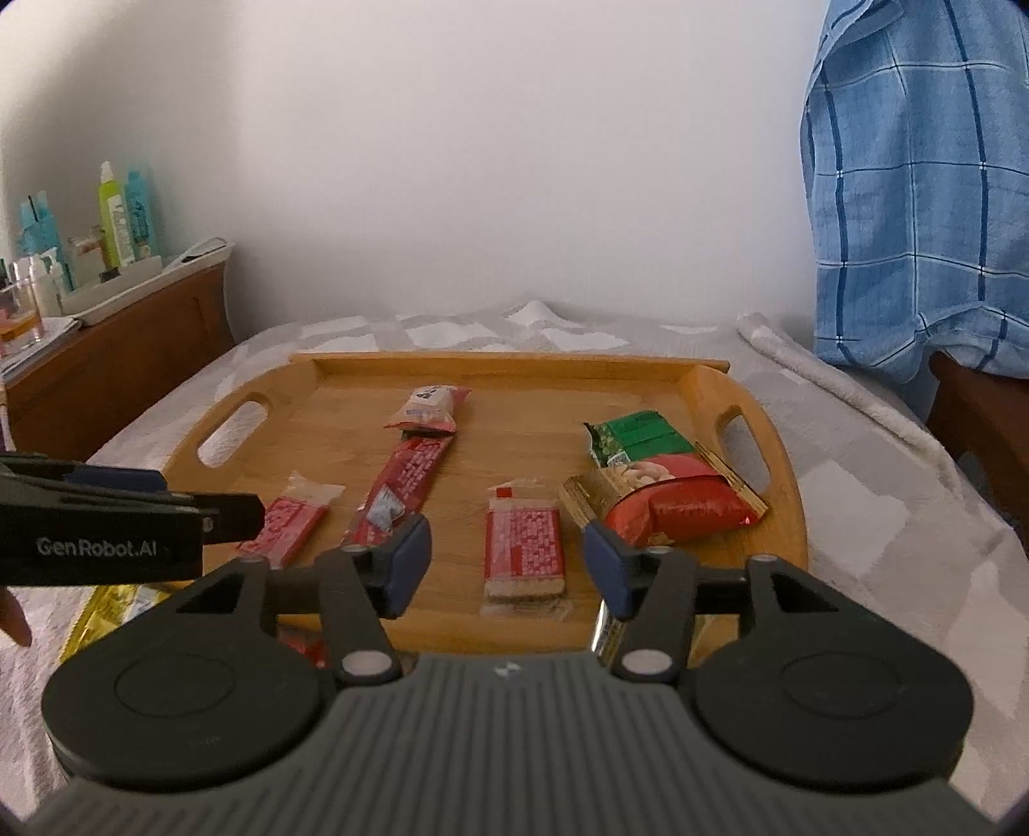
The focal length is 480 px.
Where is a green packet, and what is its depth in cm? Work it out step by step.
Location: (634, 436)
Edges: (590, 444), (676, 430)
Apparent span = √((676 - 590)² + (444 - 430)²) = 87 px
Actual span ≈ 5.1 cm
Distance = focal length · actual span / apparent span = 480 · 5.1 / 87 = 28.1 cm
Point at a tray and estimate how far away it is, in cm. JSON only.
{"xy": [527, 408], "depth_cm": 33.4}
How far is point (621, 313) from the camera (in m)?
0.590
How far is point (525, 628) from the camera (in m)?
0.164
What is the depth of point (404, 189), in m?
0.561
